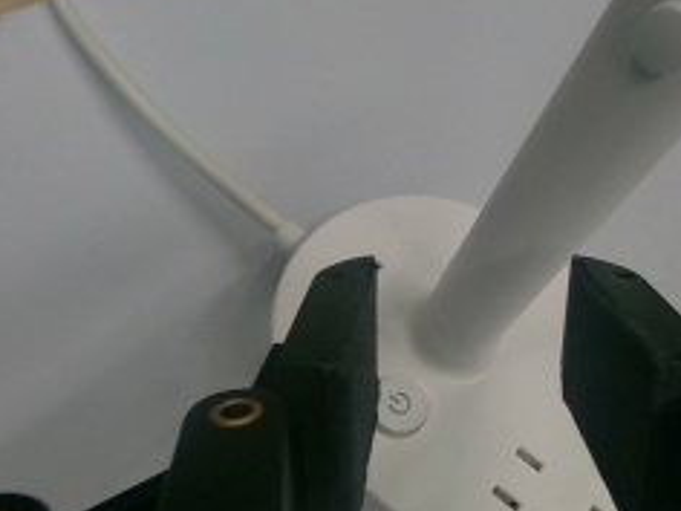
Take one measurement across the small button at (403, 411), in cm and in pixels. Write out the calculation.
Real span ≈ 1.4 cm
Endpoints: (403, 379), (403, 434)
Span in the image = 434 - 379 = 55 px
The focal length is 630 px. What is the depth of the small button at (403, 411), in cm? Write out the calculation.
Distance = focal length · real span / span in the image = 630 · 1.4 / 55 = 16.0 cm
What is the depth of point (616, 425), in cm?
8.4
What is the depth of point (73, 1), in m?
0.247
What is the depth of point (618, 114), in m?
0.099
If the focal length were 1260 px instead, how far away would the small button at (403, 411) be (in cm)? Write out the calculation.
Distance = focal length · real span / span in the image = 1260 · 1.4 / 55 = 32.1 cm
